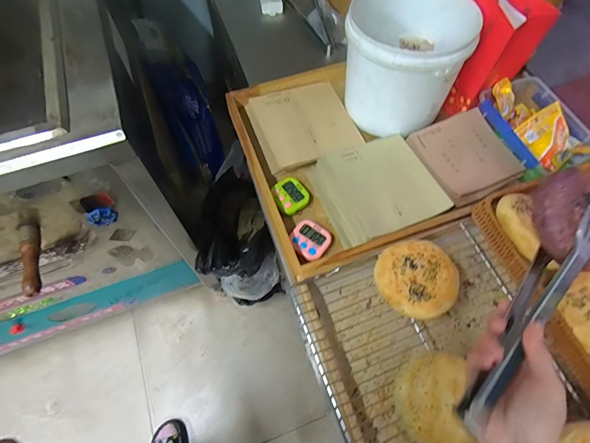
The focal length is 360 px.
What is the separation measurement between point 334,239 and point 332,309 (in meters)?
0.140

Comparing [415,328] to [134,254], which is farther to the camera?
[134,254]

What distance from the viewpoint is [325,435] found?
1148 millimetres

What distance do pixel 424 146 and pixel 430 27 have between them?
9.38 inches

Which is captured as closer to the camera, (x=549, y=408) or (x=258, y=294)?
(x=549, y=408)

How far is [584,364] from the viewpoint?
0.445 m

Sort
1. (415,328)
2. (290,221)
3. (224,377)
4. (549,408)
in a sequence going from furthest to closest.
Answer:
(224,377)
(290,221)
(415,328)
(549,408)

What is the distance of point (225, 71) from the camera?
1.421m

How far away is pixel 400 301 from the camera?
1.587 feet

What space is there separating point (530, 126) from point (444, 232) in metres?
0.267

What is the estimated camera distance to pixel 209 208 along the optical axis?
1144mm

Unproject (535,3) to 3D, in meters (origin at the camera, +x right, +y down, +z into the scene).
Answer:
(0.388, -0.351, 0.575)

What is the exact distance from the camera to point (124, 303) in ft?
3.871

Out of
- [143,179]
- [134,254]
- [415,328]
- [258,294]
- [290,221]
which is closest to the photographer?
[415,328]

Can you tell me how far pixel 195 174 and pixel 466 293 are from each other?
1175 mm

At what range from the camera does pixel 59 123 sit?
572mm

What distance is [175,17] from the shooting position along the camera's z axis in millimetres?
1299

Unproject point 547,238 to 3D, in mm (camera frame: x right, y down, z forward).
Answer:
(265, 17, 375)

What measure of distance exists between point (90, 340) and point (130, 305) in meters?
0.279

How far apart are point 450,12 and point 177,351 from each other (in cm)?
129.3

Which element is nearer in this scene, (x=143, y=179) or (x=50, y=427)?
(x=143, y=179)

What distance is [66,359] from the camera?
130.2 cm

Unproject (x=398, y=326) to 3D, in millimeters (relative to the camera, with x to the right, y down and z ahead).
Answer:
(148, 150, 510)
